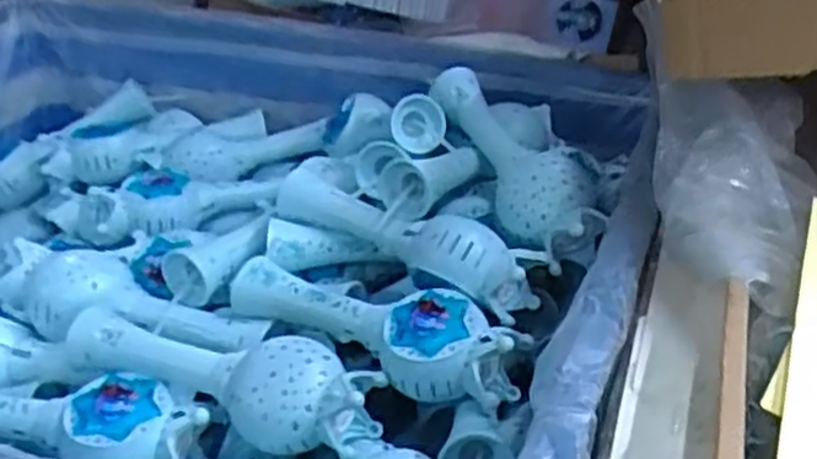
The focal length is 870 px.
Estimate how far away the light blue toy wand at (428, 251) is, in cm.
69.5
